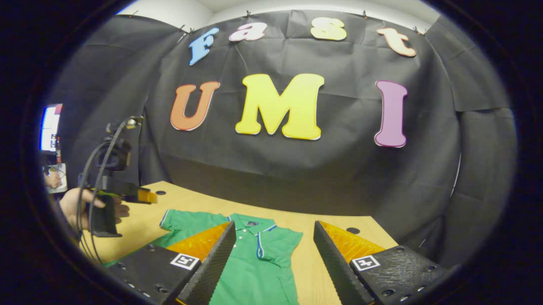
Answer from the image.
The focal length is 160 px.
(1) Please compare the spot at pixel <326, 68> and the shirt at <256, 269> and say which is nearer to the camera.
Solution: The shirt at <256, 269> is closer.
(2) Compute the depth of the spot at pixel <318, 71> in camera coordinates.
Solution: The spot at pixel <318, 71> sits about 57.5 cm away.
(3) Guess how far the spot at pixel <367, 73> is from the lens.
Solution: 51.3 cm or so.
